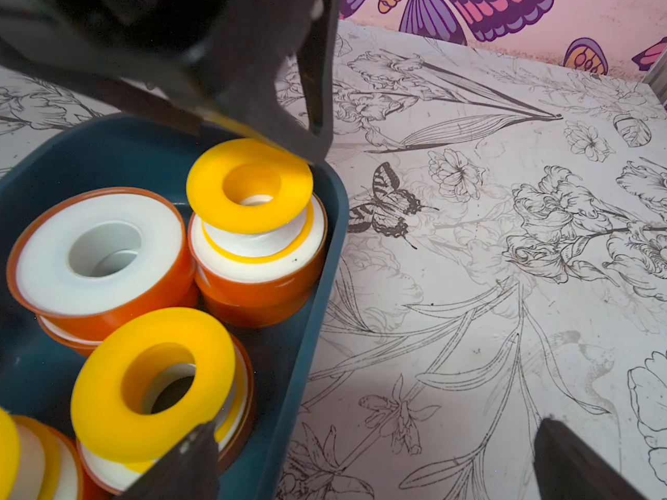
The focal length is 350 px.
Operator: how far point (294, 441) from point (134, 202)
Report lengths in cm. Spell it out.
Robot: fifteen centimetres
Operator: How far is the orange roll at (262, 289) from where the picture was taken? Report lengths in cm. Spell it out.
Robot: eighteen centimetres
